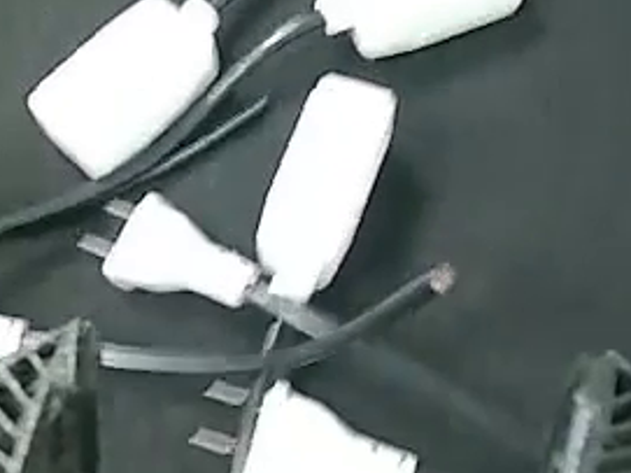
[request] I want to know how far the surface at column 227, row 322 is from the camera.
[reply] 278 millimeters.
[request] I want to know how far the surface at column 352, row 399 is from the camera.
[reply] 271 millimeters.
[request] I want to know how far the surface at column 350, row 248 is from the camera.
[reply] 284 millimeters.
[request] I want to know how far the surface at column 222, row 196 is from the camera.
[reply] 291 millimeters.
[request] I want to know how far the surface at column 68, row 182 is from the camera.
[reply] 296 millimeters.
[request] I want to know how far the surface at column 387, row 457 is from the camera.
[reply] 263 millimeters.
